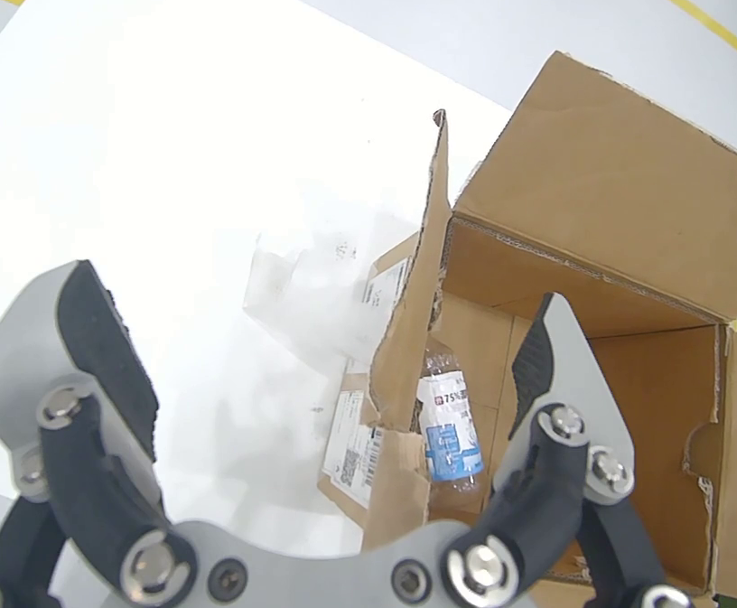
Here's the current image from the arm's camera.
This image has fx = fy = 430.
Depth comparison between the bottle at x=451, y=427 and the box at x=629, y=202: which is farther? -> bottle
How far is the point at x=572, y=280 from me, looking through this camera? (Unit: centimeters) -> 39.0
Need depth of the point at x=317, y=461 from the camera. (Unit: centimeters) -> 42.3
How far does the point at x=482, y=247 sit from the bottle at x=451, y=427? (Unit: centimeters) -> 16.3
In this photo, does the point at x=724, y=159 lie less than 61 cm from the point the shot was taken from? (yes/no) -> Yes.
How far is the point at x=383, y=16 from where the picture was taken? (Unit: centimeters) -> 132.2
